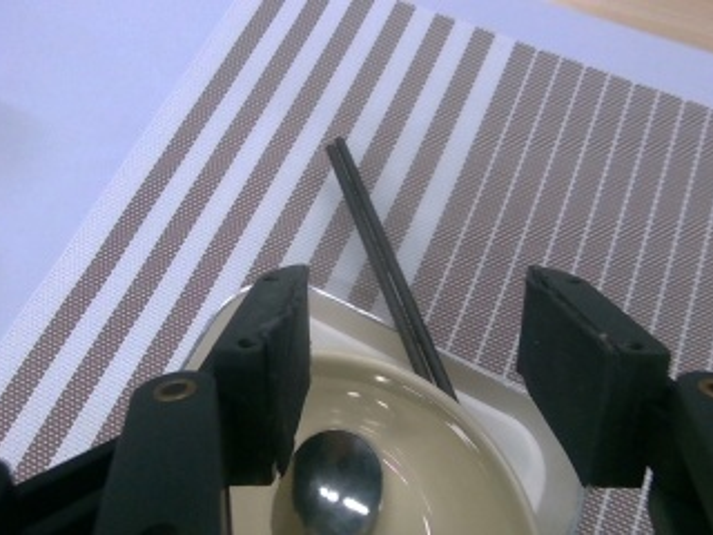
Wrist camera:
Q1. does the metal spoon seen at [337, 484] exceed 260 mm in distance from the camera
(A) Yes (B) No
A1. B

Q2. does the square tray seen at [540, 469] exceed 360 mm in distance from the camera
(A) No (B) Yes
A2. A

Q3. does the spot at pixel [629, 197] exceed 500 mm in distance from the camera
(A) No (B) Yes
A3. A

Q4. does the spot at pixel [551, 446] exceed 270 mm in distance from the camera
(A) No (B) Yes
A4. A

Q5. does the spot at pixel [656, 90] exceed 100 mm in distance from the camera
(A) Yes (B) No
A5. A

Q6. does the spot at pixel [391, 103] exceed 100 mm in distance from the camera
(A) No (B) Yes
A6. B

